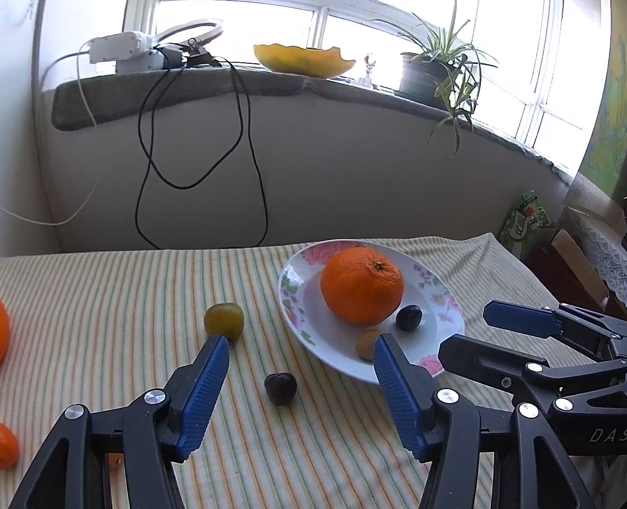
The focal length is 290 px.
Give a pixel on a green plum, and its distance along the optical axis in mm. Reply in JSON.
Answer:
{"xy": [224, 321], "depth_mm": 211}

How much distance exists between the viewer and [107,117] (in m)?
0.330

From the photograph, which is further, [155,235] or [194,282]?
[155,235]

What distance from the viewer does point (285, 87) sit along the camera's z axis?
406mm

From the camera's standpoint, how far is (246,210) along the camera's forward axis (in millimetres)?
517

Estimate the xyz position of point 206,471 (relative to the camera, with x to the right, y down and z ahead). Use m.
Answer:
(-0.065, 0.134, 0.136)

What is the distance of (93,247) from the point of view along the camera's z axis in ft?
1.440

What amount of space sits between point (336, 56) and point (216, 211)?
0.342 m

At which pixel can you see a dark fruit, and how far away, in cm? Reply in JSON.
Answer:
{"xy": [281, 387], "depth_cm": 18.2}

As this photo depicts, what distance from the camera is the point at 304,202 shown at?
0.549 metres

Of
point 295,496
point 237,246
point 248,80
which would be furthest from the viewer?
point 237,246

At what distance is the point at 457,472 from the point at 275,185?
19.83 inches

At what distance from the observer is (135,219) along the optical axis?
0.442 metres

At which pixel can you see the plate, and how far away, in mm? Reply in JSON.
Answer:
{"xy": [331, 328], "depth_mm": 248}

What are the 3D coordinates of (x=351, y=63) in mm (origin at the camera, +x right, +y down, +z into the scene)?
(71, -344, 443)

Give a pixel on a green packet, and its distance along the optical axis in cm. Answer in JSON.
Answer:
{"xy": [524, 223], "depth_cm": 72.4}

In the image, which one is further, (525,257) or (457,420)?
(525,257)

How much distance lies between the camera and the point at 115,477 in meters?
0.110

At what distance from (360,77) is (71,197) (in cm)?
103.4

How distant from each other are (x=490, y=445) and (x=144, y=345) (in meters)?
0.235

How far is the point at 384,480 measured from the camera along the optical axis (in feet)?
0.481
